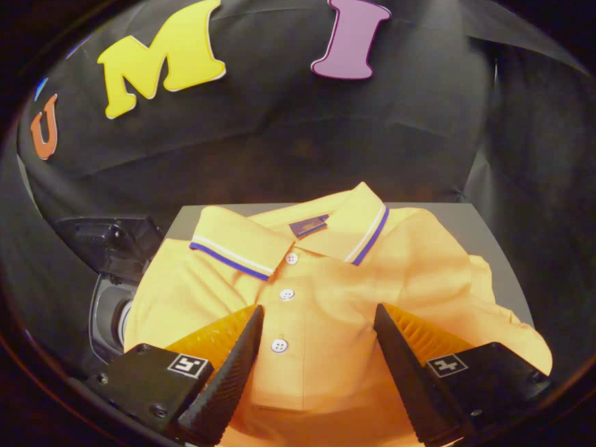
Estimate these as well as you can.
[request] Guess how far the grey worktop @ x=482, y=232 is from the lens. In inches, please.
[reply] 6.3 in
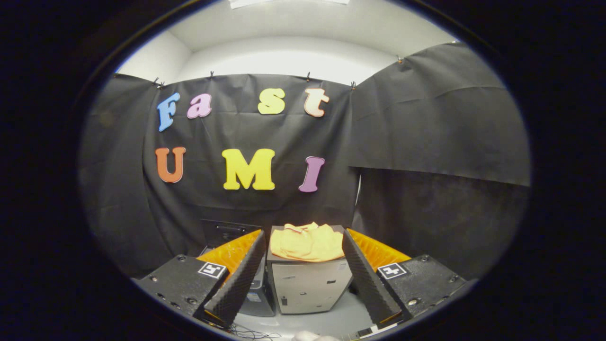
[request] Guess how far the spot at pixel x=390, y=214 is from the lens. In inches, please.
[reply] 28.9 in
